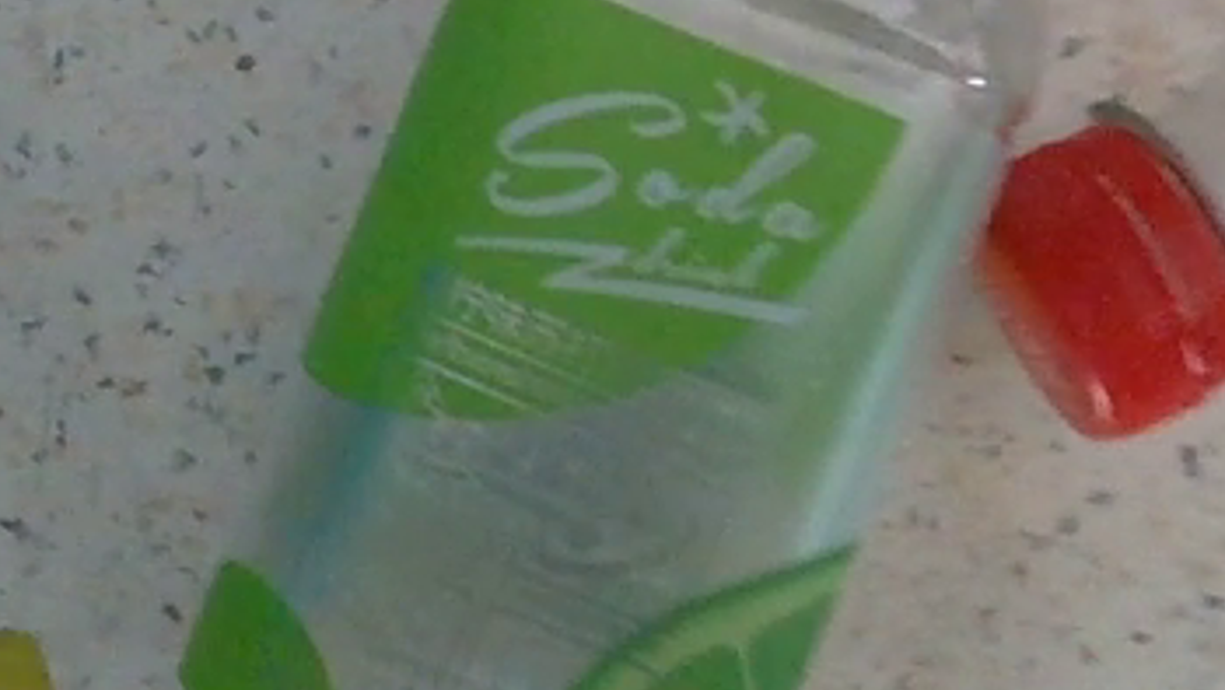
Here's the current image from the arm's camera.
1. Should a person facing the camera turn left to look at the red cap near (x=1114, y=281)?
yes
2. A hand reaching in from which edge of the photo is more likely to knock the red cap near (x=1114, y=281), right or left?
right
